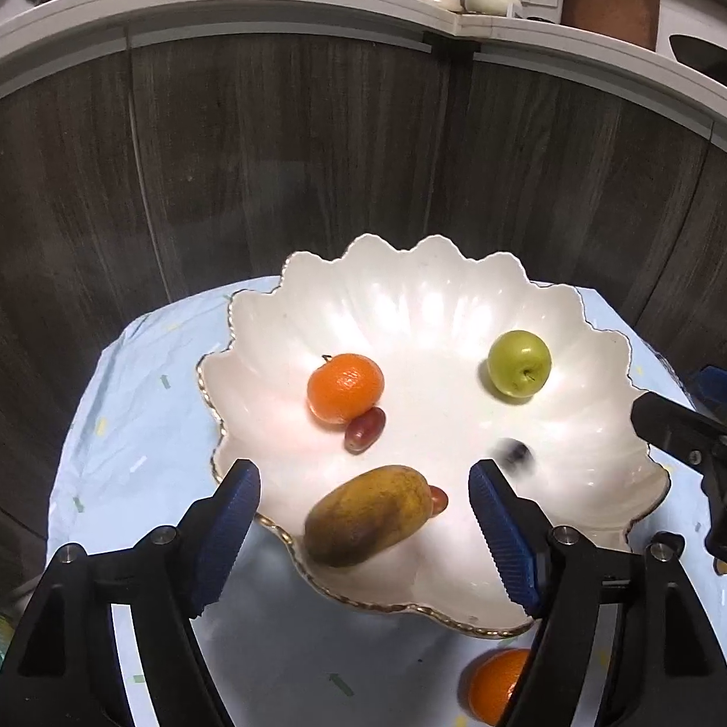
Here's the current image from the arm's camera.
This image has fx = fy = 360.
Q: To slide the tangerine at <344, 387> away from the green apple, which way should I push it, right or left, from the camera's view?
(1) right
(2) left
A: 2
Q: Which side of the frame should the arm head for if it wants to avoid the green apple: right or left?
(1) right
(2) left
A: 2
